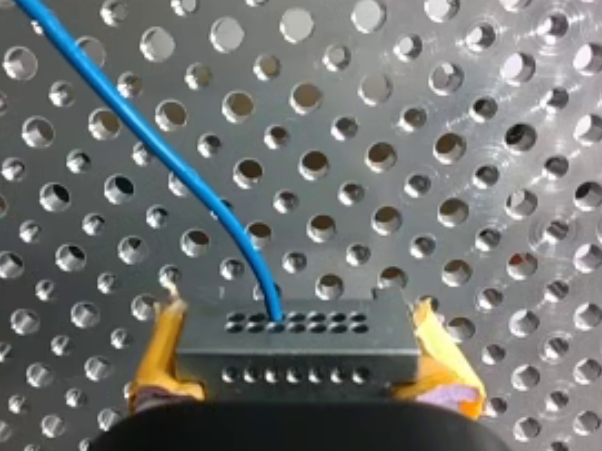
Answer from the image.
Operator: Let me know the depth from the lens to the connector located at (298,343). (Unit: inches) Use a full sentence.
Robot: In camera coordinates, the connector located at (298,343) has a depth of 4.5 inches.
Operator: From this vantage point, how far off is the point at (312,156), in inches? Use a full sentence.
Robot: By my estimate, the point at (312,156) is 8.1 inches from the camera.
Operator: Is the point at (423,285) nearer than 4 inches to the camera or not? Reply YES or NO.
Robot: NO
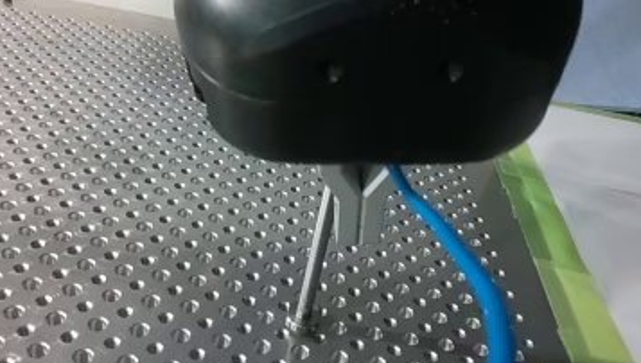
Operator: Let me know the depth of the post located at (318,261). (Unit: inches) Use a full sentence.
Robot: In camera coordinates, the post located at (318,261) has a depth of 10.4 inches.
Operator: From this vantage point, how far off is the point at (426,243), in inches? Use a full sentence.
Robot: By my estimate, the point at (426,243) is 14.7 inches from the camera.
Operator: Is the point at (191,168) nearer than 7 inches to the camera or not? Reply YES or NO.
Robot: NO
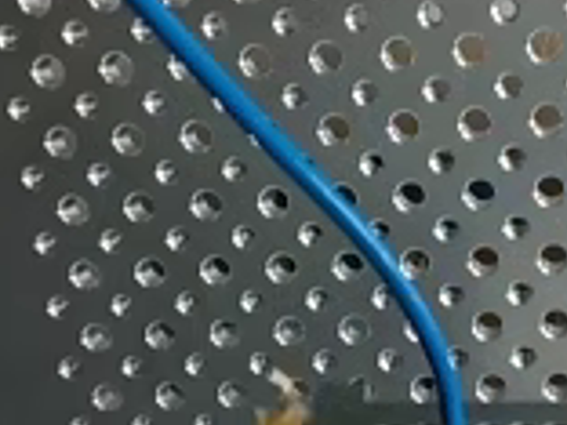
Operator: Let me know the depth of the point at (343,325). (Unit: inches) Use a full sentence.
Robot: In camera coordinates, the point at (343,325) has a depth of 12.9 inches.
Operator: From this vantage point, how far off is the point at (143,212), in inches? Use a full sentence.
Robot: By my estimate, the point at (143,212) is 13.2 inches from the camera.
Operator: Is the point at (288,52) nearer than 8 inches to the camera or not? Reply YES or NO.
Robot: NO
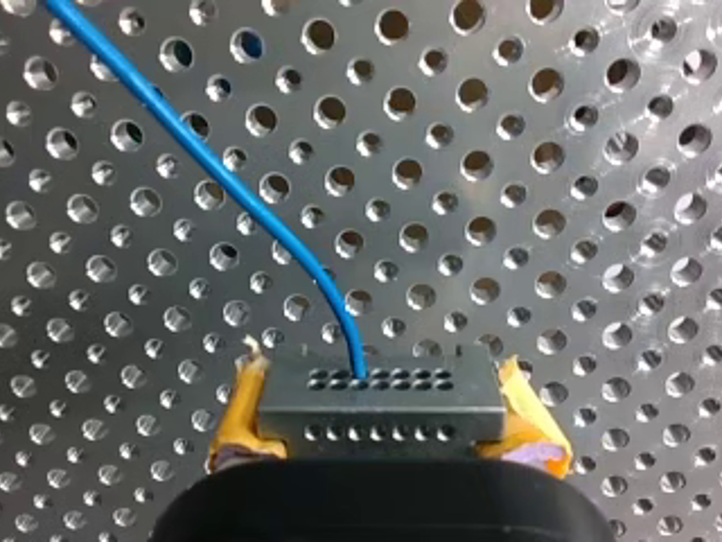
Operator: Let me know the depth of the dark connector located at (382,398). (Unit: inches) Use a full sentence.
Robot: In camera coordinates, the dark connector located at (382,398) has a depth of 4.5 inches.
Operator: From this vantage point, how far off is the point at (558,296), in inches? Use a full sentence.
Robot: By my estimate, the point at (558,296) is 8.4 inches from the camera.
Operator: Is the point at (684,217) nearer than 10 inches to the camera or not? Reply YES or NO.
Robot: YES
